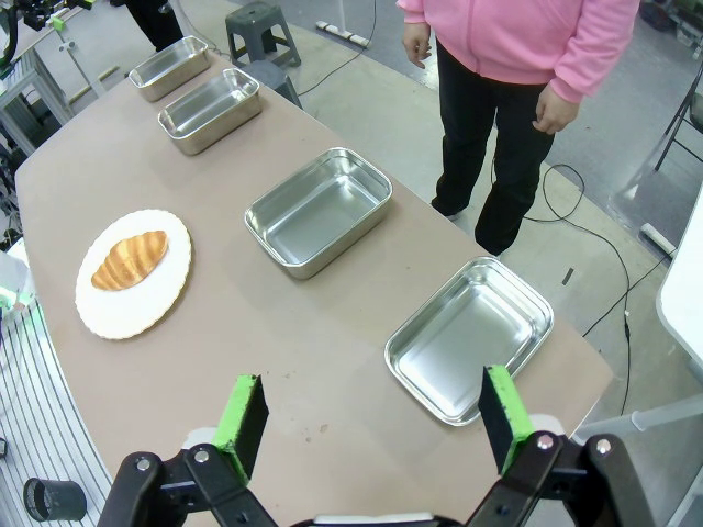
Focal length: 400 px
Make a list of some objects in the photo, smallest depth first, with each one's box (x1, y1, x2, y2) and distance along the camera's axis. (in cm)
1. white table: [16, 55, 611, 525], 43.3 cm
2. white table: [577, 189, 703, 527], 46.3 cm
3. rectangular metal tray: [386, 257, 554, 426], 48.0 cm
4. white round plate: [76, 210, 191, 339], 51.4 cm
5. brown croissant: [91, 231, 168, 291], 52.2 cm
6. rectangular metal tray: [245, 148, 392, 279], 56.9 cm
7. rectangular metal tray: [158, 68, 261, 155], 70.7 cm
8. rectangular metal tray: [129, 36, 210, 102], 72.9 cm
9. gray plastic stool: [242, 60, 302, 109], 149.2 cm
10. gray plastic stool: [225, 1, 301, 67], 172.4 cm

